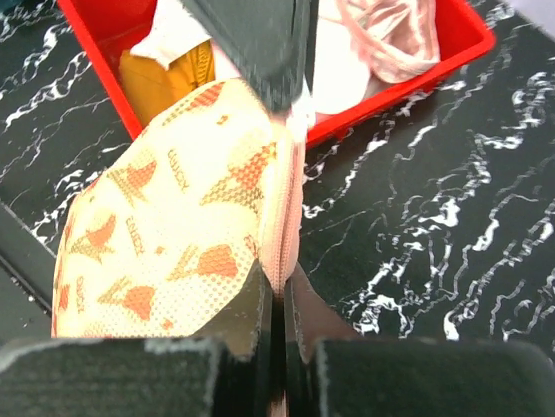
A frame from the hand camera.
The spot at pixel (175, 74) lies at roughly 450 mm from the camera.
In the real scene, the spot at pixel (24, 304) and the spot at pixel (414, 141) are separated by 490 mm, point to point.
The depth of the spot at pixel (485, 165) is 509 mm.
